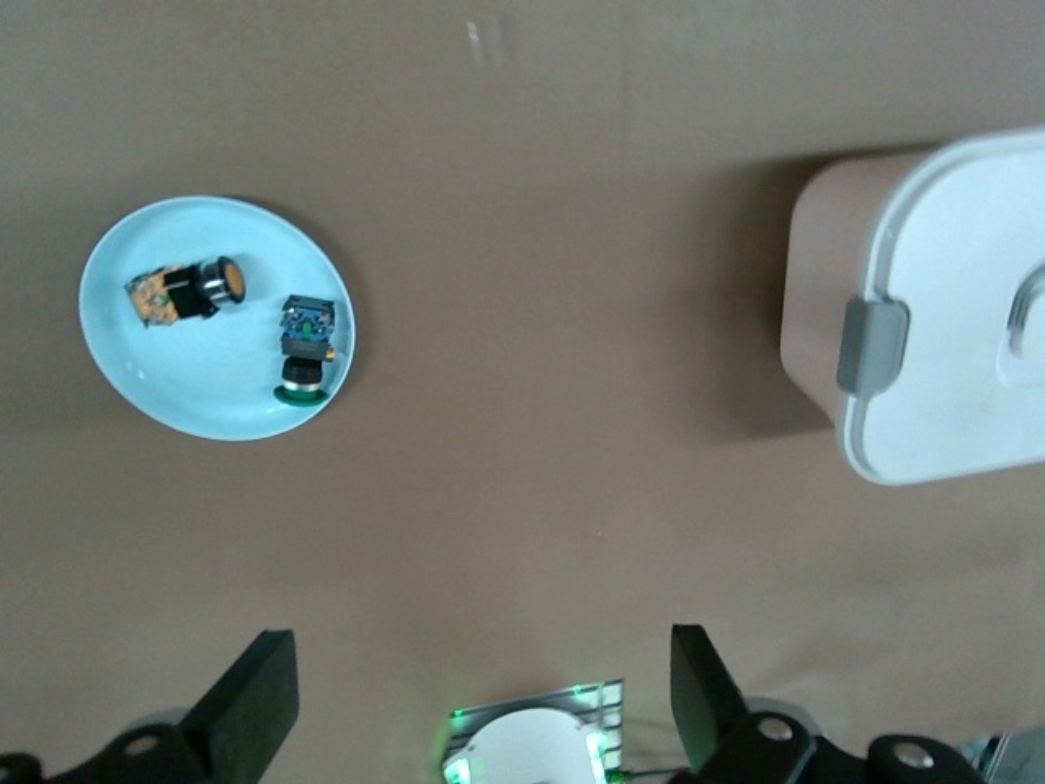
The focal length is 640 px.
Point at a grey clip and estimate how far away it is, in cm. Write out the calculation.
Location: (876, 347)
Edges: (865, 398), (880, 301)
Size in pixels = √((880 − 865)² + (398 − 301)²) = 98 px
Actual size ≈ 6.4 cm
Depth = focal length × actual size ÷ size in pixels = 640 × 6.4 ÷ 98 = 41.8 cm
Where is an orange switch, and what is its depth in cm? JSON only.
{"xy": [188, 293], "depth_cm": 43.4}
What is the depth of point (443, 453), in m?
0.550
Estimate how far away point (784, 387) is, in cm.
58.0
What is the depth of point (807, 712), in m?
0.796
